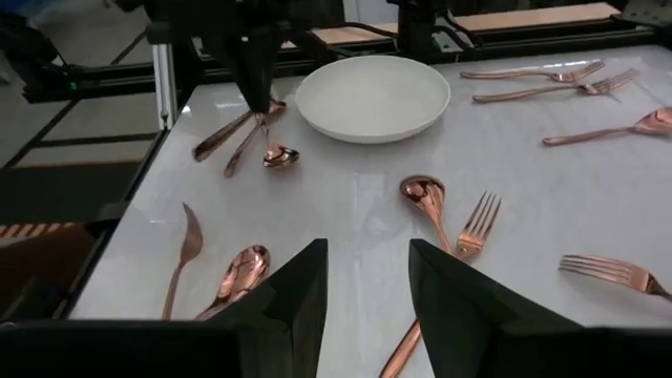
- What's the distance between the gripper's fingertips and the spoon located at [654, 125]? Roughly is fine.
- 437 millimetres
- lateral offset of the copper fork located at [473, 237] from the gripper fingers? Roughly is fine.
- right by 108 millimetres
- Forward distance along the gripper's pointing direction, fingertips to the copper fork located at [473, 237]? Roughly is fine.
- 168 millimetres
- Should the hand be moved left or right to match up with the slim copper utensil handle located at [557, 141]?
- right
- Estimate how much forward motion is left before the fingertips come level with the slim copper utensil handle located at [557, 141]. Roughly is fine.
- 278 millimetres
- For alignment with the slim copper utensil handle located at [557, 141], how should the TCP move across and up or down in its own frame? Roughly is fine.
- right by 235 millimetres, down by 26 millimetres
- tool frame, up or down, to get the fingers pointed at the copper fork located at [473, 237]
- down
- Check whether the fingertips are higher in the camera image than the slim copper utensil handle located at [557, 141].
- no
